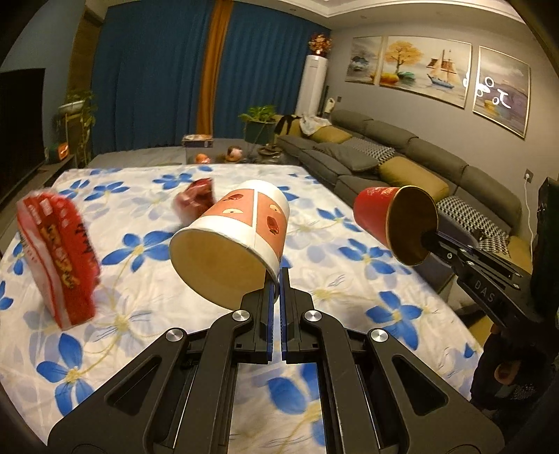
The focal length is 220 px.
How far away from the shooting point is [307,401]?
138 millimetres

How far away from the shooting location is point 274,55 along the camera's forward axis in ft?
8.164

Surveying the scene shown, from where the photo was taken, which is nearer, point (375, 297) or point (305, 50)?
point (375, 297)

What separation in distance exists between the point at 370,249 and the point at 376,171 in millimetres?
1664

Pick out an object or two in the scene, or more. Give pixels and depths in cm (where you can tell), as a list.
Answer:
- red snack bag [59,258]
- crumpled red wrapper [196,199]: 27.5 cm

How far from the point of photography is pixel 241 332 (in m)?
0.071

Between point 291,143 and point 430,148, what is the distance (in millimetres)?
1441

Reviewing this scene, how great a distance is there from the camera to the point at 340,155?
1.821 meters

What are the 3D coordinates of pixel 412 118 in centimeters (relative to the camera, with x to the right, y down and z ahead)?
(144.0, -110.4, 172.3)

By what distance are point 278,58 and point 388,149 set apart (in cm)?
222.3

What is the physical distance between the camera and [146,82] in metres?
2.020

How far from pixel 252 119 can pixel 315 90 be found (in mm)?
2129

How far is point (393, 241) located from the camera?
0.192 metres

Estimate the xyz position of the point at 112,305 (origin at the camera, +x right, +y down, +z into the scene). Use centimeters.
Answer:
(-18.3, 9.2, 17.1)

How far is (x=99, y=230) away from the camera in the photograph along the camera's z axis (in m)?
0.257

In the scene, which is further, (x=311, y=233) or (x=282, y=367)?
(x=311, y=233)

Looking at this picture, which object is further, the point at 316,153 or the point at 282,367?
the point at 316,153

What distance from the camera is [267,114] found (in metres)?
1.303
